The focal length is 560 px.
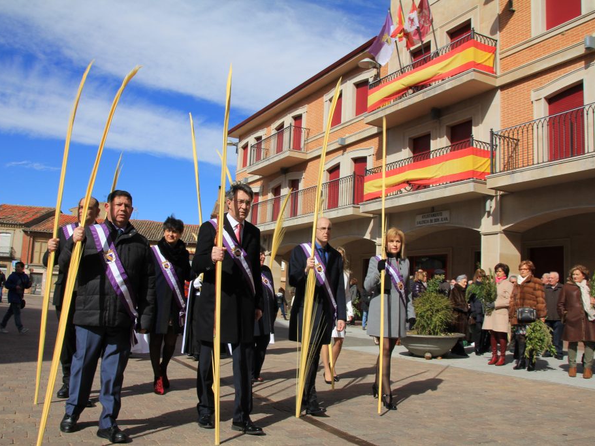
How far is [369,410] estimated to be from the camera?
590 centimetres

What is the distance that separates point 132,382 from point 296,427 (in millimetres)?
2842

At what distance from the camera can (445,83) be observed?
53.6 feet

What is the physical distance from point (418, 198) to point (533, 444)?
1234cm

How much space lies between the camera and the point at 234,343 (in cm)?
477

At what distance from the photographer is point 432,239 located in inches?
818

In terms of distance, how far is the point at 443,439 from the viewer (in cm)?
482

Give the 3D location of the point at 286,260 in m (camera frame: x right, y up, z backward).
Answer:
(-0.58, -1.98, -29.17)

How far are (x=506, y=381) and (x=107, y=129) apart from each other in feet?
22.8

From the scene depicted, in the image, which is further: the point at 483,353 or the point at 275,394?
the point at 483,353

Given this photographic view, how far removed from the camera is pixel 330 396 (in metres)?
6.65

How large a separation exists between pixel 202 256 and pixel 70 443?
1.74 m

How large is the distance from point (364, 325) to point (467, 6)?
10684 mm

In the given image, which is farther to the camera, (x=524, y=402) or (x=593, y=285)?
(x=593, y=285)

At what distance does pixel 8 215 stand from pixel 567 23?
67.8 m

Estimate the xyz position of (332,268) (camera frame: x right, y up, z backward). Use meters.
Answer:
(0.38, -0.48, -5.98)

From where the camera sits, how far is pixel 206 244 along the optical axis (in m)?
4.85

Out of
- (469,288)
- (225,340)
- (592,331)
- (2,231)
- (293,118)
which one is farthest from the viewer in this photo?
(2,231)

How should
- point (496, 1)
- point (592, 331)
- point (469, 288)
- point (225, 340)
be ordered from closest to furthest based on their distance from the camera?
1. point (225, 340)
2. point (592, 331)
3. point (469, 288)
4. point (496, 1)

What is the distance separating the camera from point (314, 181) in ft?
79.4

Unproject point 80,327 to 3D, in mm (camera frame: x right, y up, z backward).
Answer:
(-1792, -863, -4596)

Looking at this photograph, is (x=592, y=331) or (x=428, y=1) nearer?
(x=592, y=331)

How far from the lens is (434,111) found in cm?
1776
